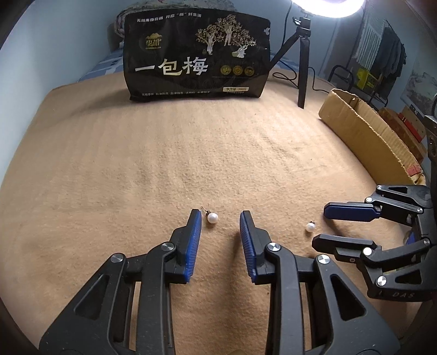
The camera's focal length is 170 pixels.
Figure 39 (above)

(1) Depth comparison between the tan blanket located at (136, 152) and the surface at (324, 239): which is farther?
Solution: the tan blanket located at (136, 152)
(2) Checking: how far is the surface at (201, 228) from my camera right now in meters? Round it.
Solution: 0.13 meters
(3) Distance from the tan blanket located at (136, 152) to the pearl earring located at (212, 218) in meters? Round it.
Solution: 0.11 meters
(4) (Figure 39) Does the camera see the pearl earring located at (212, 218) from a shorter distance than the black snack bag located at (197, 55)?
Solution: yep
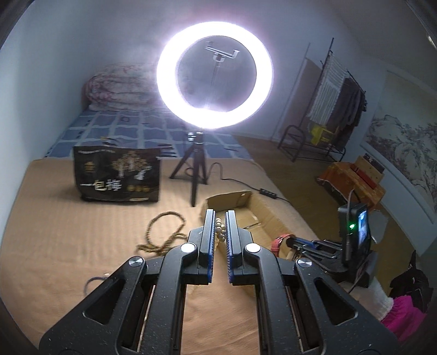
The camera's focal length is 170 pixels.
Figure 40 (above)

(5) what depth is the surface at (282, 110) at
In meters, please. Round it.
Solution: 2.06 meters
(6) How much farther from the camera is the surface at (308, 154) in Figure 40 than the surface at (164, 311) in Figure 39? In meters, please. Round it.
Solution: 2.30 meters
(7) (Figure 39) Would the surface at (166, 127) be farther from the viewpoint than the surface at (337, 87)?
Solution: nope
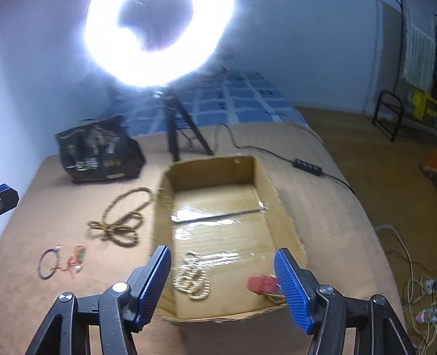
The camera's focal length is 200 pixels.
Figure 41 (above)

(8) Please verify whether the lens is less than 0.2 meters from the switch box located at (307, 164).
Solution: nope
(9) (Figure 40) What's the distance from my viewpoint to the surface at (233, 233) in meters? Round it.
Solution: 0.09 meters
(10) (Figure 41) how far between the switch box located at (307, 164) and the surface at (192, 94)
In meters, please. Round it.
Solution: 0.76 meters
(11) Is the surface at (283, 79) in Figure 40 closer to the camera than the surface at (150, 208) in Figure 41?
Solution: nope
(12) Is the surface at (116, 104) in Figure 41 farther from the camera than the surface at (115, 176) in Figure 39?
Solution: yep
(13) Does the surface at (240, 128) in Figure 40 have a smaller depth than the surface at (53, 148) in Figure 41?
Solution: nope
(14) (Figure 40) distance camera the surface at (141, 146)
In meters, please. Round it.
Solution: 0.66 meters
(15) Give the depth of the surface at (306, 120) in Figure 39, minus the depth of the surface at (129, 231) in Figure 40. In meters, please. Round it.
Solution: -0.07 meters
